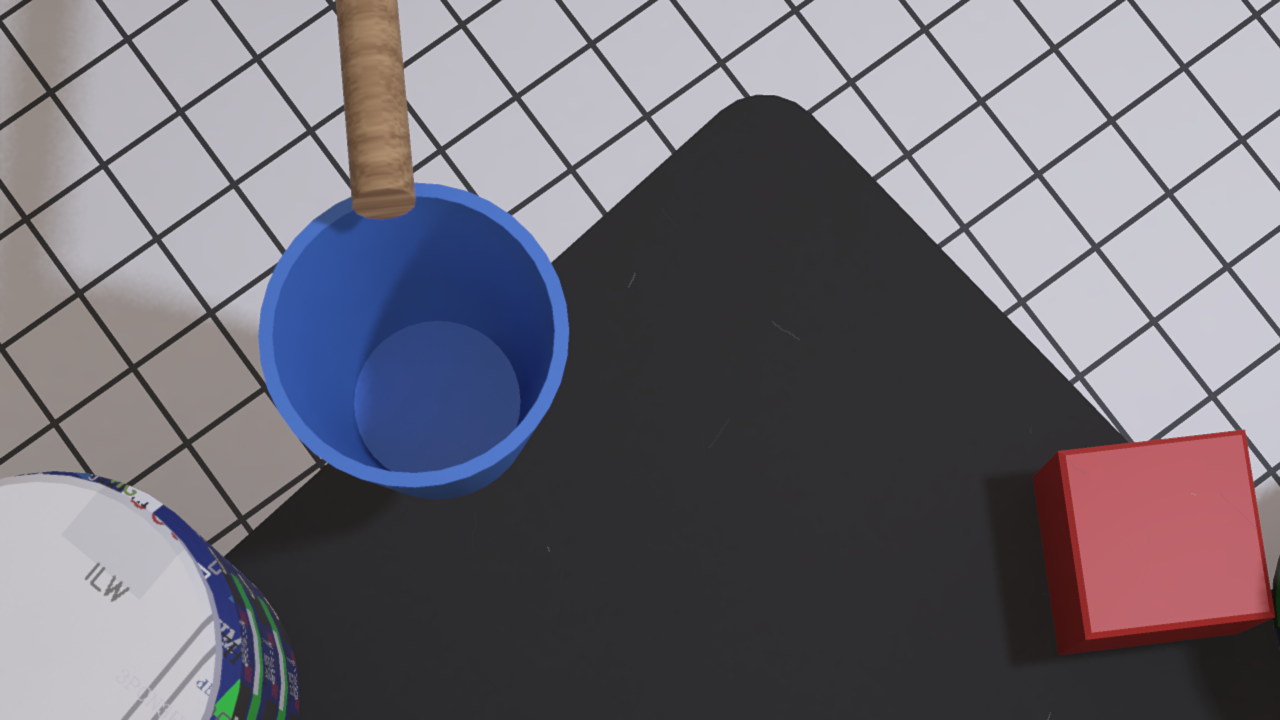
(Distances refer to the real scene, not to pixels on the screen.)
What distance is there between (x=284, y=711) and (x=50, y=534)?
0.392ft

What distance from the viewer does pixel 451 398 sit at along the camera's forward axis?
70.1cm

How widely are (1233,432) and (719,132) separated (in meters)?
0.161

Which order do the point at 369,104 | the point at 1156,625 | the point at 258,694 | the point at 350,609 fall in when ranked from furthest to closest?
the point at 350,609 → the point at 1156,625 → the point at 258,694 → the point at 369,104

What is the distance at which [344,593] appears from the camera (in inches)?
30.04

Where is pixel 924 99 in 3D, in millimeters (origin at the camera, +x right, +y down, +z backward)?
(77, -71, -790)

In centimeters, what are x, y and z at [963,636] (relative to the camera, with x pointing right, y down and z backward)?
(8.5, 7.2, -76.3)

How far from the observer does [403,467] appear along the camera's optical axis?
0.697 metres

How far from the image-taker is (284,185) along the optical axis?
0.784 meters

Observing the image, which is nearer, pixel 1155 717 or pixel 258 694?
pixel 258 694

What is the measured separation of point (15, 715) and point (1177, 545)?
0.940 feet

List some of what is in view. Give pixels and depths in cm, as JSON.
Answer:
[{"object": "cube", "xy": [1152, 542], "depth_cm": 72.0}]

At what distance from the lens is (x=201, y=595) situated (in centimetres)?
61.7

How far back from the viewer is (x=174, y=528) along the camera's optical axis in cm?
63.6

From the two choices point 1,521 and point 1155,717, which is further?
point 1155,717

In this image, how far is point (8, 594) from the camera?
61.6cm

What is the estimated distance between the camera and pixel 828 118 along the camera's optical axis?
2.587 feet

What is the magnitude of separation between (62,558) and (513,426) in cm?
12.6
